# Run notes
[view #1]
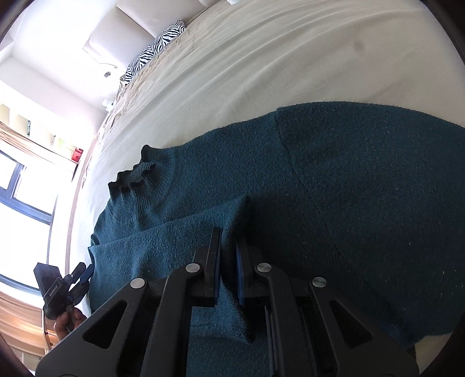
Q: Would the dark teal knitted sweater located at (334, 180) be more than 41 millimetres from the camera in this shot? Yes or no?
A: yes
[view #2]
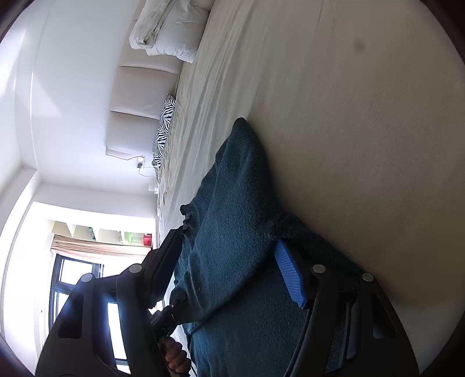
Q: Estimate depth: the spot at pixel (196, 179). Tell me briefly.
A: Close to 380 millimetres.
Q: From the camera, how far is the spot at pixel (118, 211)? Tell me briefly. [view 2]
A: Roughly 1949 millimetres from the viewpoint.
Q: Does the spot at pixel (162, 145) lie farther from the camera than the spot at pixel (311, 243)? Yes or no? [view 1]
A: yes
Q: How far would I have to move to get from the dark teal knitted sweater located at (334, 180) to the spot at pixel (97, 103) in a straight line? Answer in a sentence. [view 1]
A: It comes to 2341 millimetres.
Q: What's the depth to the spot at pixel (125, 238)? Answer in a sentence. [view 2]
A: I'd say 2316 millimetres.
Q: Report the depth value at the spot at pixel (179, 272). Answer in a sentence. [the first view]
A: It's 70 millimetres away.
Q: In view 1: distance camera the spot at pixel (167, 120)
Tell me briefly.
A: 264 millimetres, roughly.
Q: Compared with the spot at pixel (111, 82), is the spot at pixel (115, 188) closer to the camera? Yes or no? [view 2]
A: no
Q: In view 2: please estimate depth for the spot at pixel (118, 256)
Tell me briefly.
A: Roughly 2179 millimetres from the viewpoint.
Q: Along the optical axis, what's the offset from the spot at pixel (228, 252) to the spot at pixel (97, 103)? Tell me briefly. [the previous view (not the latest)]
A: About 1430 millimetres.
